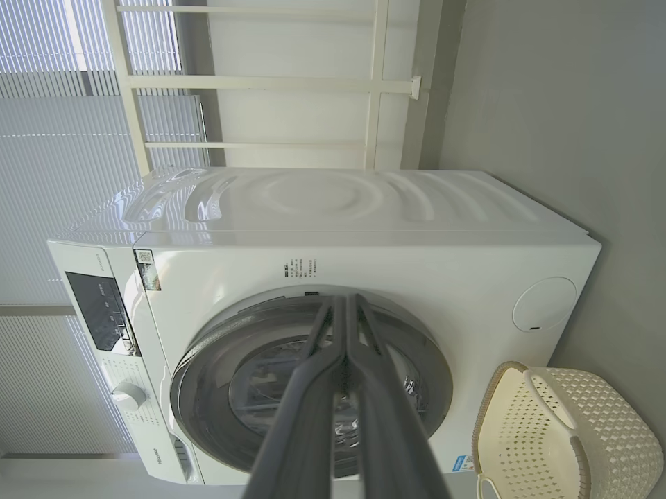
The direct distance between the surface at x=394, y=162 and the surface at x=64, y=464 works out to 2.7 m.
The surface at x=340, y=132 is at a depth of 1.3 m.
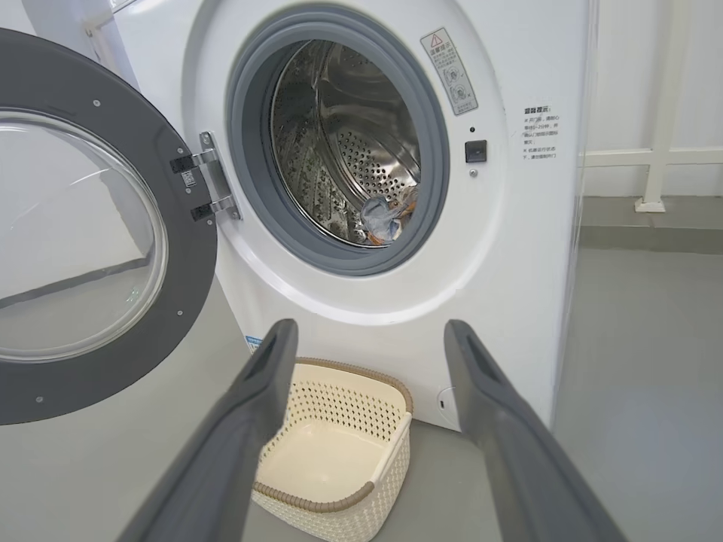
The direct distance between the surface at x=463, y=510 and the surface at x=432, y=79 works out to 0.5 m.
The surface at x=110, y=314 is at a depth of 0.5 m.
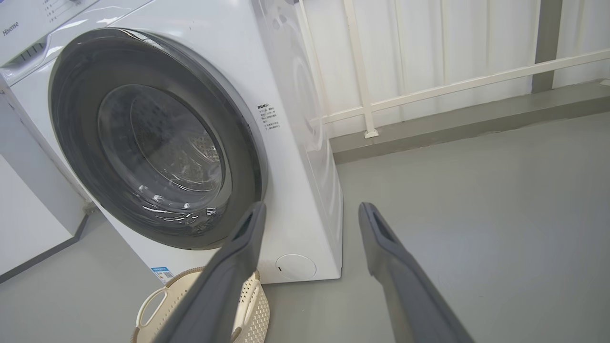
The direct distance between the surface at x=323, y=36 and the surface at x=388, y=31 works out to 0.3 m.
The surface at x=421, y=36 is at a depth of 1.1 m.
